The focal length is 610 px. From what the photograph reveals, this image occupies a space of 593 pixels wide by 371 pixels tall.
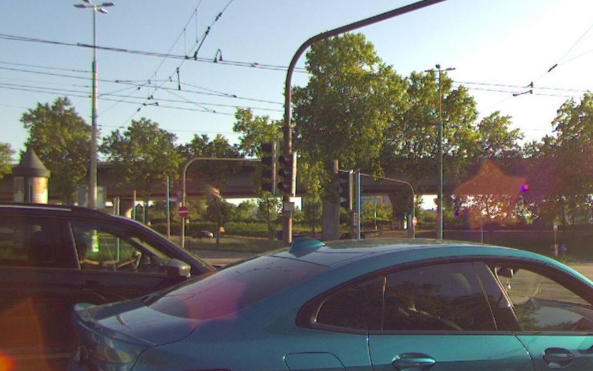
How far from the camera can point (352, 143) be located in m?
58.3

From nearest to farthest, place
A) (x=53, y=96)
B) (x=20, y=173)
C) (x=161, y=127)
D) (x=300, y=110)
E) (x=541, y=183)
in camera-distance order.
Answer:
(x=20, y=173), (x=300, y=110), (x=541, y=183), (x=53, y=96), (x=161, y=127)

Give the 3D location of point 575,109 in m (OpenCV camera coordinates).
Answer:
(32.02, -8.49, 67.36)

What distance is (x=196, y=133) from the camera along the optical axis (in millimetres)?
62000

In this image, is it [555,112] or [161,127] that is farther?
[161,127]

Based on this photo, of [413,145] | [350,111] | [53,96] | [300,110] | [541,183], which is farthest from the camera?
[53,96]

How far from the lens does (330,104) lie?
47.4 meters

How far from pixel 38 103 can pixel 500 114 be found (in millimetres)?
53629

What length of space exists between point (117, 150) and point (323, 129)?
140 ft

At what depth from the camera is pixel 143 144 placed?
77.4 m

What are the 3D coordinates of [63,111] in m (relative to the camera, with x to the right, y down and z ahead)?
(-25.81, -7.84, 74.28)

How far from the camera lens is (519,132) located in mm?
74773

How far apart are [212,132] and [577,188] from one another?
130 ft

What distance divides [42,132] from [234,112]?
2774 cm

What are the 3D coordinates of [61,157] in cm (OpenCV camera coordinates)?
(-2616, -286, 7451)

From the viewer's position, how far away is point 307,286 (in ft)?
8.70

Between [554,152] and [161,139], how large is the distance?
49.1 meters

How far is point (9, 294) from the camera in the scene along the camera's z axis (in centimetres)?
492

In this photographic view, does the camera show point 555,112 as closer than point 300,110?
No

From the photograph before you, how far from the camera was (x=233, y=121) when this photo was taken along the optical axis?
55.4 metres

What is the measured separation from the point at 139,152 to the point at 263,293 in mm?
81684

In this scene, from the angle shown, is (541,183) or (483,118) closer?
(541,183)

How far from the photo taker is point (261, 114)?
57.2m
